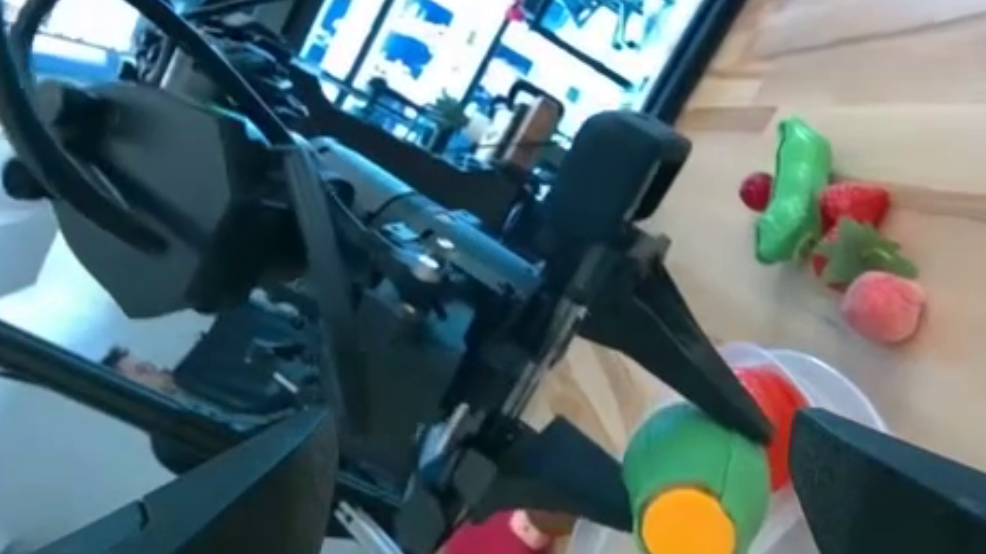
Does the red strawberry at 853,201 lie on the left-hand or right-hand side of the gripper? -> right
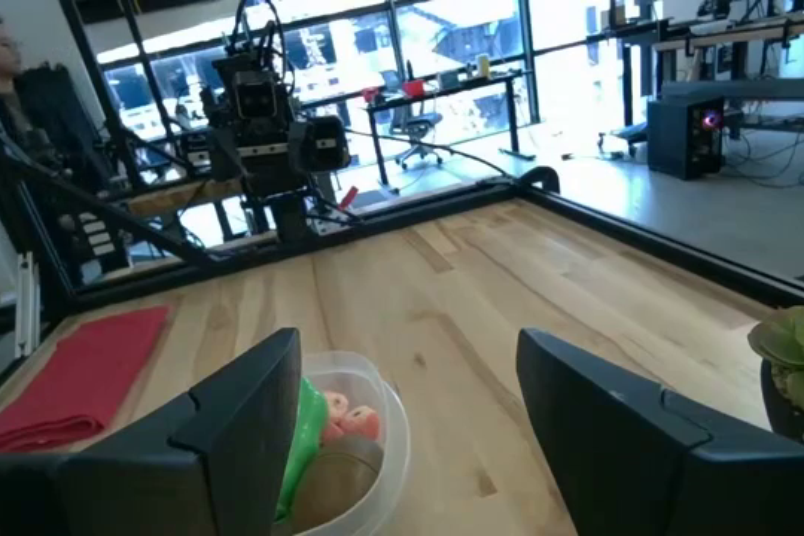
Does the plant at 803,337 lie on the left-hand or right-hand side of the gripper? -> right
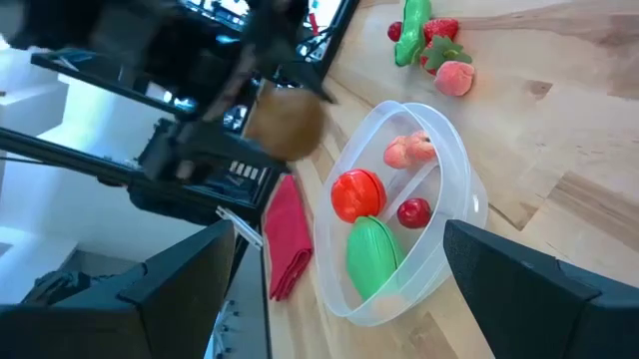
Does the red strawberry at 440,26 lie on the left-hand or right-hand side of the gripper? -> right
